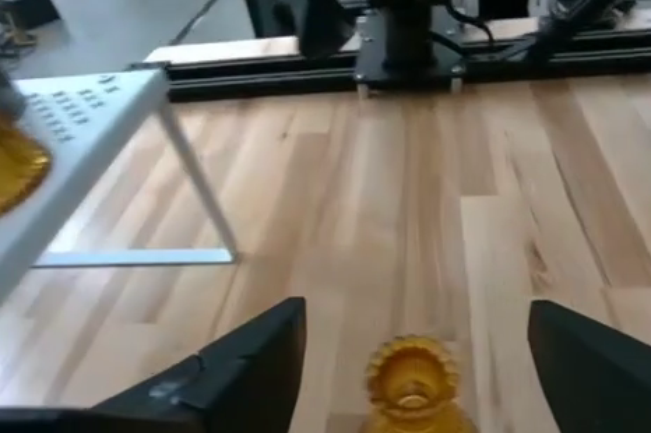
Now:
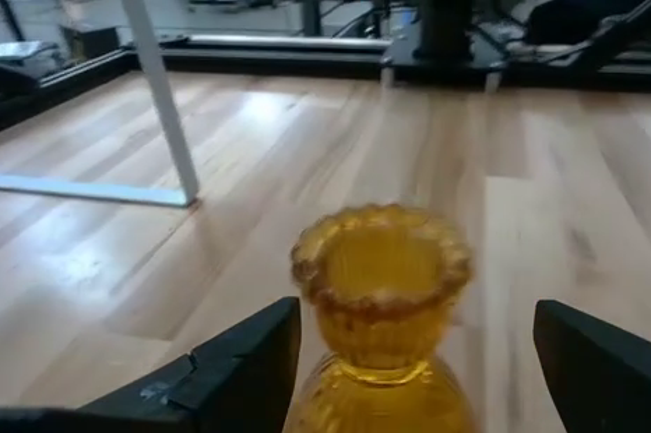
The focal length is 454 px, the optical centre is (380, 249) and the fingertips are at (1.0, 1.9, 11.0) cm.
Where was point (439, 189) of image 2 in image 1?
[425, 215]
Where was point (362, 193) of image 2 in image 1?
[367, 230]
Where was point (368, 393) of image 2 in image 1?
out of view
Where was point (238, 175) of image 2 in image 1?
[262, 222]
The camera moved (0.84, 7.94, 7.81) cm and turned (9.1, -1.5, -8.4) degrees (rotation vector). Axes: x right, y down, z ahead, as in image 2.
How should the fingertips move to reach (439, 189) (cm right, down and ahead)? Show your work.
Match in image 1: (425, 215)
Lens distortion: small
With the camera's turn undone = (425, 215) rotated by (-9.1, 1.5, 8.4) degrees = (436, 295)
Parallax in y = 295 - 189 = 106 px
Pixels from centre = 295 - 249 = 46 px
Depth = (focal length * move down - pixels from centre * move ahead) / parallax = (454 * 7.94 - 46 * 7.81) / 106 = (3604.76 - 359.26) / 106 = 3245.5 / 106 = 30.6 cm
Right of the camera = (x - centre x) * depth / focal length = (439 - 380) * 30.6 / 454 = 4.0 cm
Down from the camera = (y - centre y) * depth / focal length = (189 - 249) * 30.6 / 454 = -4.0 cm
Offset = (right, down, depth) - fingertips = (4.0, -4.0, 30.6) - (1.0, 1.9, 11.0) = (3.0, -5.9, 19.6) cm
If I closed now, would that point be between the fingertips? no
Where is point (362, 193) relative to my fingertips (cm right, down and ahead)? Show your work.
Match in image 1: (367, 230)
Lens distortion: small
With the camera's turn undone = (367, 230) rotated by (-9.1, 1.5, 8.4) degrees = (376, 301)
Parallax in y = 301 - 193 = 108 px
Pixels from centre = 301 - 249 = 52 px
Depth = (focal length * move down - pixels from centre * move ahead) / parallax = (454 * 7.94 - 52 * 7.81) / 108 = (3604.76 - 406.12) / 108 = 3198.64 / 108 = 29.6 cm
Right of the camera = (x - centre x) * depth / focal length = (362 - 380) * 29.6 / 454 = -1.2 cm
Down from the camera = (y - centre y) * depth / focal length = (193 - 249) * 29.6 / 454 = -3.7 cm
Offset = (right, down, depth) - fingertips = (-1.2, -3.7, 29.6) - (1.0, 1.9, 11.0) = (-2.2, -5.6, 18.6) cm
If I closed now, would that point be between the fingertips? no
